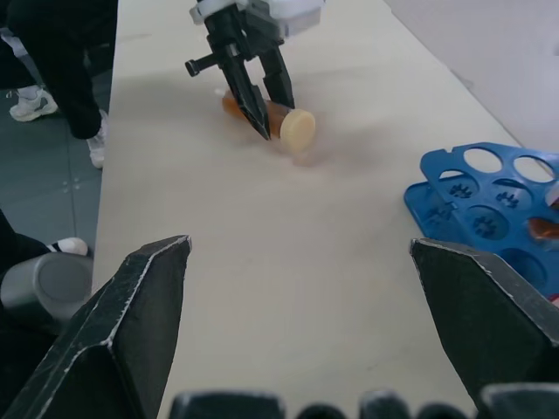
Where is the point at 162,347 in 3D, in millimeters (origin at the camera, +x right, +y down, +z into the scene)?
(-25, 31, 75)

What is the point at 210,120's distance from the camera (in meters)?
0.351

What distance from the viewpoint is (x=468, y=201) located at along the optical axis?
23.6 cm

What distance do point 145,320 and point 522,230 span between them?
243 millimetres

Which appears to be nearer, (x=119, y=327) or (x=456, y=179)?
(x=119, y=327)

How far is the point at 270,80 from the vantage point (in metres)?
0.332

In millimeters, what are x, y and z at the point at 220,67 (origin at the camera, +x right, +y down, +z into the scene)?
(-49, -121, 293)

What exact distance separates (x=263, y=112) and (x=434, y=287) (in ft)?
0.813

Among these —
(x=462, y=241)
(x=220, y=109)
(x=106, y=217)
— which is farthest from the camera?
(x=220, y=109)

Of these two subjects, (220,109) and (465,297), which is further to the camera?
(220,109)

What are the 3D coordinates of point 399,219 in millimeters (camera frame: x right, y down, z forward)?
(100, 9, 279)

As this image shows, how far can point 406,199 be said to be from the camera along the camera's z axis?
11.23 inches

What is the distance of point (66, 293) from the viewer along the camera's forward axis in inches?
13.94

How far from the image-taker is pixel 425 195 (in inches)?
11.04

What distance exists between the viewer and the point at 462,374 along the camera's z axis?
77 mm

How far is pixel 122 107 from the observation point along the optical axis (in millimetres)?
367

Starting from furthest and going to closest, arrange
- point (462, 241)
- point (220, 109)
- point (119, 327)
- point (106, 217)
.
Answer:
1. point (220, 109)
2. point (106, 217)
3. point (462, 241)
4. point (119, 327)

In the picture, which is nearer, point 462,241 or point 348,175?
point 462,241

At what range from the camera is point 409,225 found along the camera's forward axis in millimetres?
276

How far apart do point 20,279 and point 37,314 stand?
0.037m

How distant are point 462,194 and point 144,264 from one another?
0.771 ft
